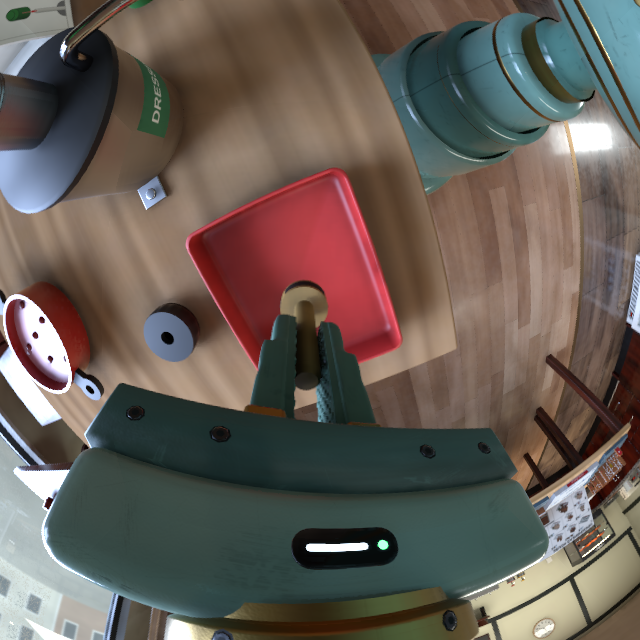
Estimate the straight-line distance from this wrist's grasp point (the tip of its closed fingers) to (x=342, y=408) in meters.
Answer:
0.068

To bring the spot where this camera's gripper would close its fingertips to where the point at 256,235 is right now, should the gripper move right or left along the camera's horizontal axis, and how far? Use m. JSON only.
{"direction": "left", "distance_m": 0.044}

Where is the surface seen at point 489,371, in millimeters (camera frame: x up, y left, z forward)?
(-294, -967, 1368)

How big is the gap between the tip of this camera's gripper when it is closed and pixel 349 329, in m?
0.117

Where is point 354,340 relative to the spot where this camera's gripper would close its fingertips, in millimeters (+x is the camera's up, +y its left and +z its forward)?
(-12, -42, 116)

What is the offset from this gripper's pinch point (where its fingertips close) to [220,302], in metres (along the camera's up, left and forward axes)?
(0.022, 0.071, 0.060)

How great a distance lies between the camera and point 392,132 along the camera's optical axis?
18.9cm

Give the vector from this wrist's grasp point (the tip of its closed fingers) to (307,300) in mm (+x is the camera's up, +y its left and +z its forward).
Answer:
(20, 0, 28)

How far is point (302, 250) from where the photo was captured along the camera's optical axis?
0.227 m

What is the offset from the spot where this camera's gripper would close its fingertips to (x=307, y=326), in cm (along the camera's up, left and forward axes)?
(0.4, -0.2, -0.5)

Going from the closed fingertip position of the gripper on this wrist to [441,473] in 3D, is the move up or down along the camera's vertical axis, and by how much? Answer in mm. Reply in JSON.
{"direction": "down", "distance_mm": 29}

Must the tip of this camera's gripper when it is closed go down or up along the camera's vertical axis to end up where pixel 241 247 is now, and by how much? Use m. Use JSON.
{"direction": "up", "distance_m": 0.069}

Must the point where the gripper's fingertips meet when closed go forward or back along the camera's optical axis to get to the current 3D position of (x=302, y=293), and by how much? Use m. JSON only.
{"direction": "forward", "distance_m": 0.026}

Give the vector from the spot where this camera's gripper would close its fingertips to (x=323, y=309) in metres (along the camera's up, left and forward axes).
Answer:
(0.015, -0.011, 0.032)

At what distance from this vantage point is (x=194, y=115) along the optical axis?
0.171 metres

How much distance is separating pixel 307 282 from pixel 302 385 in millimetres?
85

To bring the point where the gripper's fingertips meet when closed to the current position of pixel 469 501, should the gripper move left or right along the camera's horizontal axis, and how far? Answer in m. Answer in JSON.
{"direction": "right", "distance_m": 0.042}

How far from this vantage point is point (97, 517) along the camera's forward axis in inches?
1.07
